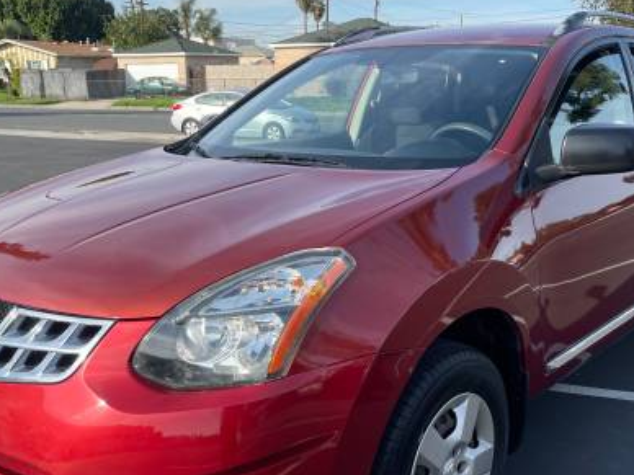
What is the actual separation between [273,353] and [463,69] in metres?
1.84

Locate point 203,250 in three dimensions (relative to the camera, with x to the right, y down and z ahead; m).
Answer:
(-0.30, 0.04, 2.21)

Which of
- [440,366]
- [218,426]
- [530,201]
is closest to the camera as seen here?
[218,426]

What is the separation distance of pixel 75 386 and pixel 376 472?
2.69 ft

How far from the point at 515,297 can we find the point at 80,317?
4.55ft

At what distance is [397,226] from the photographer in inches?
91.4

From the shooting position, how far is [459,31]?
3793 mm

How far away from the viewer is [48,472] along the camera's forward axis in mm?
2007

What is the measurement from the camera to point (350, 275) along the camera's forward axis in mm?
2131

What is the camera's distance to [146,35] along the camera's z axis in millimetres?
76810

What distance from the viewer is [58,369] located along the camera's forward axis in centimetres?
202

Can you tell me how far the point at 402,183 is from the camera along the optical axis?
2.61 m

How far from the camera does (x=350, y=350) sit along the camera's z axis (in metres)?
2.06

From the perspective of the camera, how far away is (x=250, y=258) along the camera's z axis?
2.15m

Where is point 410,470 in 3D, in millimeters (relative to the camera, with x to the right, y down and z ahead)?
(266, 662, 2281)

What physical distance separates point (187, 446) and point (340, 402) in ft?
1.29

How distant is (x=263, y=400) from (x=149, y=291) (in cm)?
41

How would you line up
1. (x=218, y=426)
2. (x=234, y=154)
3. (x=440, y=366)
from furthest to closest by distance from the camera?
(x=234, y=154)
(x=440, y=366)
(x=218, y=426)

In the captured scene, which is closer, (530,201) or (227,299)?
(227,299)

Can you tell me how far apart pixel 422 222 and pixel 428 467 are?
73 cm

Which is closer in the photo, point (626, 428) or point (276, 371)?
point (276, 371)

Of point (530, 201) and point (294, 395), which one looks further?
point (530, 201)

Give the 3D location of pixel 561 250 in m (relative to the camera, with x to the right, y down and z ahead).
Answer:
(0.88, 0.05, 2.92)
